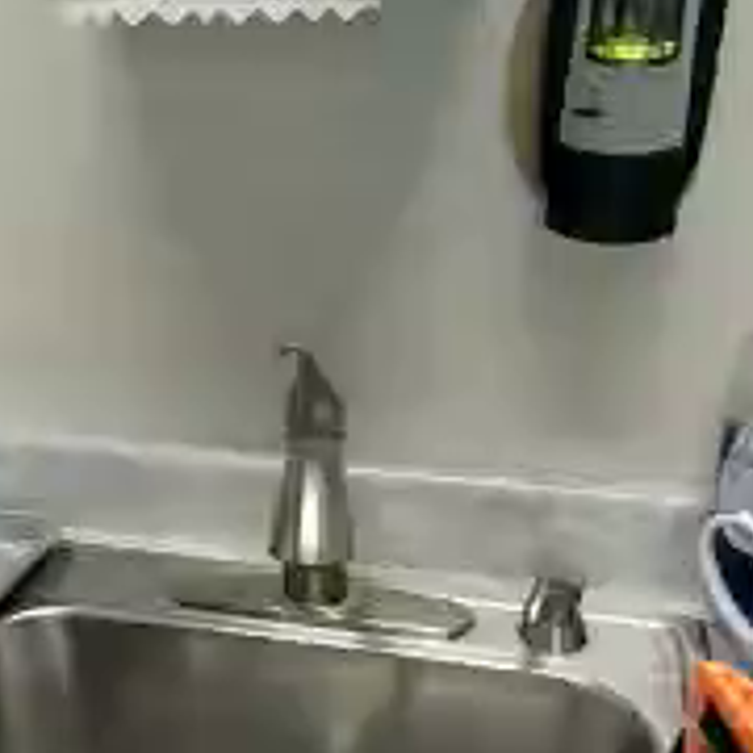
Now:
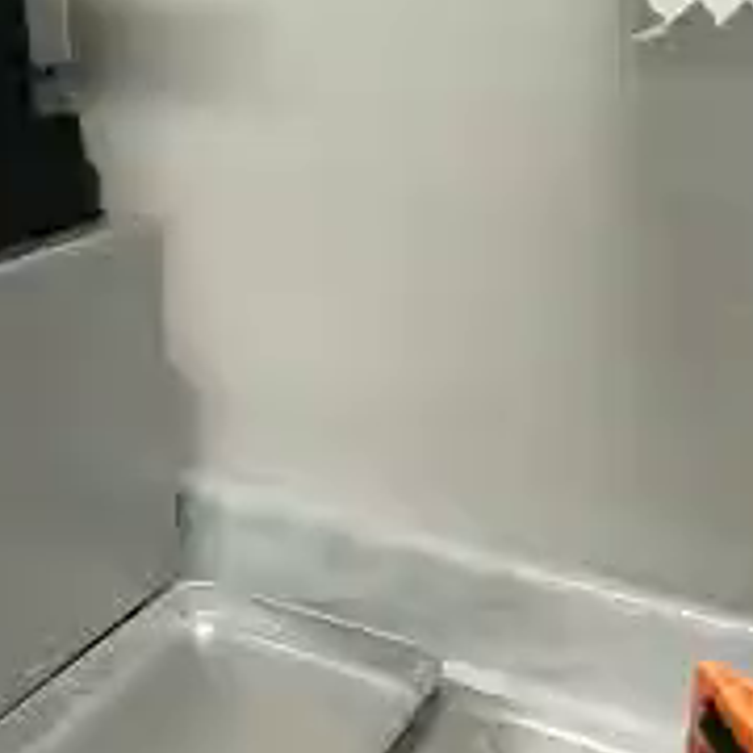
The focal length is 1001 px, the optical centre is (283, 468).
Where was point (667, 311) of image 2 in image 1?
[177, 233]
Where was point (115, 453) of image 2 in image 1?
out of view
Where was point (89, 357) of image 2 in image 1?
out of view
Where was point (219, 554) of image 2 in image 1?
out of view
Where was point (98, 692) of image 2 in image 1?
out of view
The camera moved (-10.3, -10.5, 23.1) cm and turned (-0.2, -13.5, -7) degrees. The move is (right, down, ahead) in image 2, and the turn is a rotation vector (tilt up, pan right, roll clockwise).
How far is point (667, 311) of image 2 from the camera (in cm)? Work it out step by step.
In image 1: (177, 233)
Lens distortion: small
With the camera's turn undone = (177, 233) rotated by (0.2, 13.5, 7) degrees = (443, 231)
Disparity in x = 443 - 667 = -224 px
Pixels from centre = 443 - 283 = 160 px
Depth = (focal length · move right - pixels from centre · move ahead) / disparity = (1001 · (-10.3) - 160 · 23.1) / (-224) = (-10310.3 - 3696) / (-224) = -14006.3 / (-224) = 62.5 cm
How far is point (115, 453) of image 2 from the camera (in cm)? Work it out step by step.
In image 1: out of view, so can't triangulate
Estimated depth ≈ 71.8 cm
